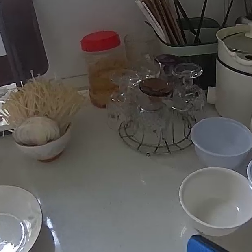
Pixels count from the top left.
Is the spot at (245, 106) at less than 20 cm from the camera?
No
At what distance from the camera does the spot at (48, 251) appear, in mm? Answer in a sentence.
From where the picture was taken, the spot at (48, 251) is about 406 mm away.
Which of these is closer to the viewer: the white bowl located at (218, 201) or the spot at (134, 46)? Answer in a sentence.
Between the white bowl located at (218, 201) and the spot at (134, 46), the one more in the foreground is the white bowl located at (218, 201).
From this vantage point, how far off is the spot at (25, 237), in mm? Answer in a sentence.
The range from the camera to the spot at (25, 237) is 413 mm.
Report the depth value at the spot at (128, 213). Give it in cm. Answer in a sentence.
From where the picture was taken, the spot at (128, 213) is about 45.9 cm away.
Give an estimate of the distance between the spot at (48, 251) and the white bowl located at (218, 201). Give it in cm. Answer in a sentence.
Measured point to point, the spot at (48, 251) and the white bowl located at (218, 201) are 27.7 cm apart.
